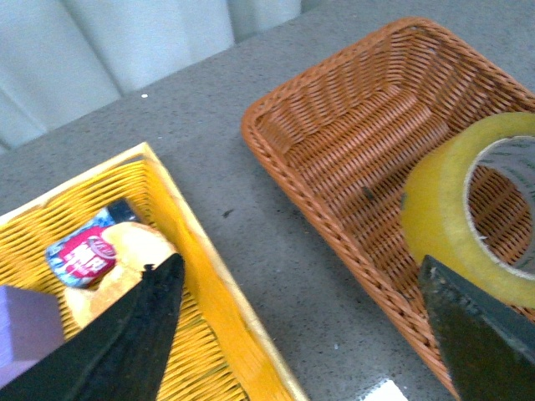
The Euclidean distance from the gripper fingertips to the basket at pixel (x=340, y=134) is 283 millimeters.
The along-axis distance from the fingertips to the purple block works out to 94 millimeters.
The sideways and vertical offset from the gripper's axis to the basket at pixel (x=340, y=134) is 70 millimeters to the right and 46 millimeters down.
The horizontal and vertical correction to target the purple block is 186 millimeters to the left and 147 millimeters down.
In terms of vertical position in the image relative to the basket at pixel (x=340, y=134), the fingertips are further down.
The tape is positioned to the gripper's right.
